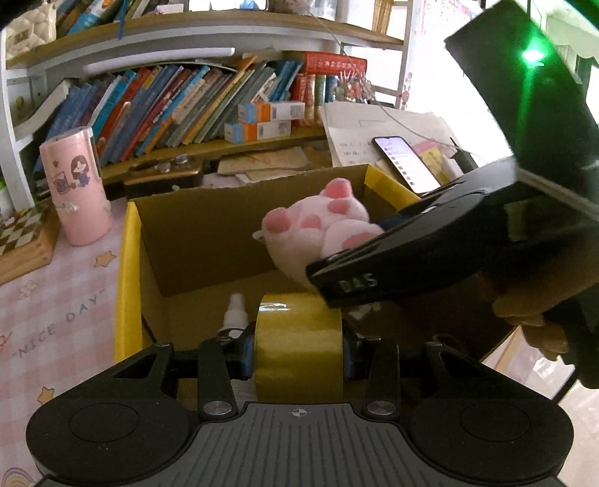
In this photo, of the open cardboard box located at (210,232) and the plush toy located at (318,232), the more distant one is the open cardboard box.
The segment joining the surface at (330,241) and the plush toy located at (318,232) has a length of 11 millimeters.
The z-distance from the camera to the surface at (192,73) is 441 millimeters.
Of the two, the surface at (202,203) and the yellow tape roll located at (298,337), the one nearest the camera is the yellow tape roll located at (298,337).
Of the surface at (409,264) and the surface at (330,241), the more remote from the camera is the surface at (330,241).
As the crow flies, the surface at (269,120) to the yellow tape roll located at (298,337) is 551 millimeters.
